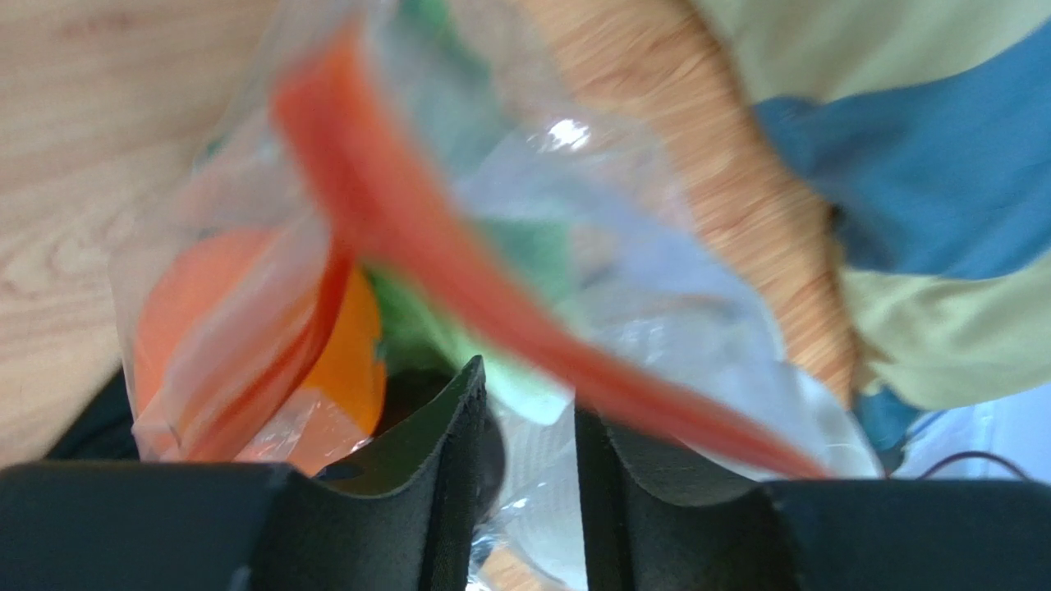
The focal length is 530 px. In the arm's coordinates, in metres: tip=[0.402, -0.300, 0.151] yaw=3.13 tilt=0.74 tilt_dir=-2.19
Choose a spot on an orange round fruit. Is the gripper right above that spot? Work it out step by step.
Orange round fruit: at (351, 351)
Spot straight below the gripper: (406, 269)
Gap right in the image: about -0.042 m
Gap up in the image: about 0.000 m
Image right, in the arm's axes = (cos(yaw), sin(yaw)) = (cos(3.13), sin(3.13)) = (-1.000, 0.012)
Image up, in the arm's axes = (-sin(yaw), cos(yaw)) = (-0.012, -1.000)
Move = gap right * image right + gap up * image up = -0.042 * (-1.000, 0.012) + 0.000 * (-0.012, -1.000) = (0.042, -0.001) m
Target = tip + move = (0.402, -0.300) + (0.042, -0.001) = (0.444, -0.301) m
Distance to move = sqrt(0.042^2 + (-0.001)^2) = 0.042 m
Lined up (within 0.02 m)? 0.042 >= 0.02, so no
